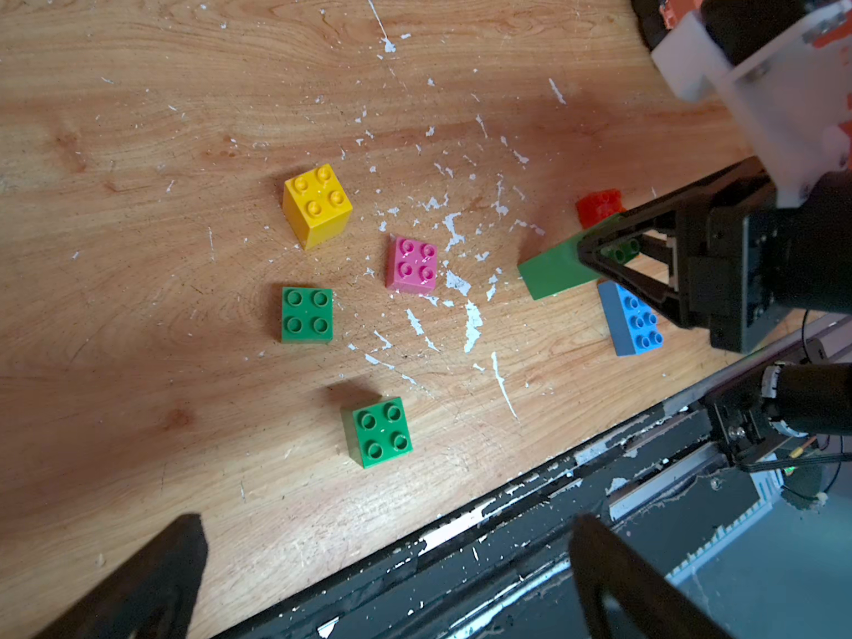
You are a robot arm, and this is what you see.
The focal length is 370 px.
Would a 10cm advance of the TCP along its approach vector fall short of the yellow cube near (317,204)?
Yes

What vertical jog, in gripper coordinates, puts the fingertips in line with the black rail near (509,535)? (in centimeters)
Down: 16.4cm

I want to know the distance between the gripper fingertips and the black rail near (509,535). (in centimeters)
About 22.0cm

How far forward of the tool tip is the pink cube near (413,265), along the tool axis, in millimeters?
About 189mm

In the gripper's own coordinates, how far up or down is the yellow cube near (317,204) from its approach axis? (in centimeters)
Up: 4.6cm

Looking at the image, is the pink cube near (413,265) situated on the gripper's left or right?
Right

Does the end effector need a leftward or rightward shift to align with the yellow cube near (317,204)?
Left

